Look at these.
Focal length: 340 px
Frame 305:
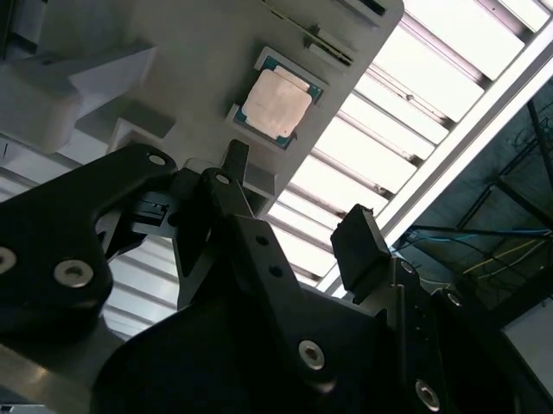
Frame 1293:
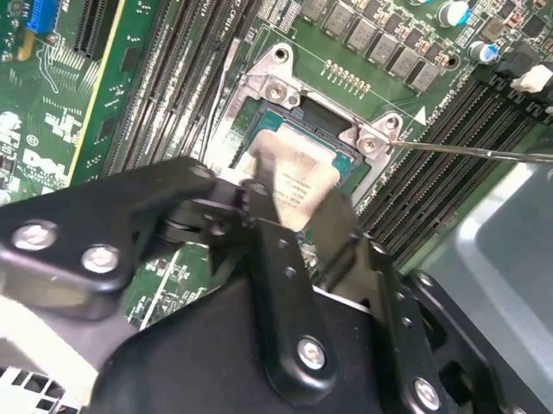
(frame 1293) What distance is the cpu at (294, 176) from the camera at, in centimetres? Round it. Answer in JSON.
{"result_cm": 16}
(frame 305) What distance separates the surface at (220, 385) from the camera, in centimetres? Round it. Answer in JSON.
{"result_cm": 6}
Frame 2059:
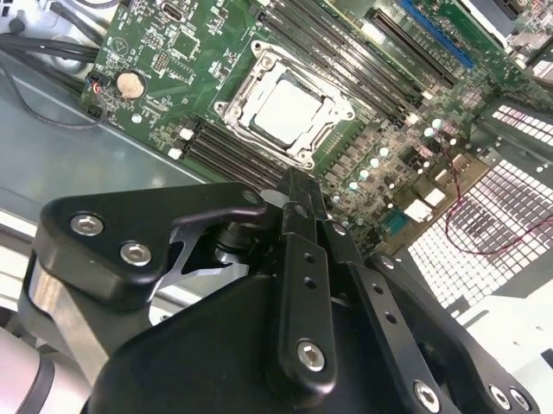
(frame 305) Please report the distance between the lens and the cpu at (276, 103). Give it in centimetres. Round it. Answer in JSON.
{"result_cm": 25}
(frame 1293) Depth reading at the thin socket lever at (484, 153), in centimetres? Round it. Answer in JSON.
{"result_cm": 11}
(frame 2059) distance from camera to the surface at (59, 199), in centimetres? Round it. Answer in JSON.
{"result_cm": 7}
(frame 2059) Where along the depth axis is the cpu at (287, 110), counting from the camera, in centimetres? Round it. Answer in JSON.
{"result_cm": 28}
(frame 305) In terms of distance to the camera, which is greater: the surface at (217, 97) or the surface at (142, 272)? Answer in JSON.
{"result": "surface at (142, 272)"}
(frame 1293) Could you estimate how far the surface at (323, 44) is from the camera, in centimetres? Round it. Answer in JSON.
{"result_cm": 14}
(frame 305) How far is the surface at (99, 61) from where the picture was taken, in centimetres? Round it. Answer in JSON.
{"result_cm": 18}
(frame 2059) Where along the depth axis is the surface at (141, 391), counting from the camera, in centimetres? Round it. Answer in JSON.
{"result_cm": 5}
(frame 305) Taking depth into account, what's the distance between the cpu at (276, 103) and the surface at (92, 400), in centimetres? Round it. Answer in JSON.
{"result_cm": 23}
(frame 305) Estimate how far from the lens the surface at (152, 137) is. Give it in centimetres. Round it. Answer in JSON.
{"result_cm": 24}
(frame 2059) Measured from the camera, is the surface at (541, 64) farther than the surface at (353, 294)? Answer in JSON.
{"result": true}
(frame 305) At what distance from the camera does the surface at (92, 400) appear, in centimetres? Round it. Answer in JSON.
{"result_cm": 5}
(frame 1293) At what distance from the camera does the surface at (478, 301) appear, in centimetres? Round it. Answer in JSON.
{"result_cm": 15}
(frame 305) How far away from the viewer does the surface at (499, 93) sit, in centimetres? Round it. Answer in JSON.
{"result_cm": 27}
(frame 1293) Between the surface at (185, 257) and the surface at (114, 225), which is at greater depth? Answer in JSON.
{"result": "surface at (185, 257)"}
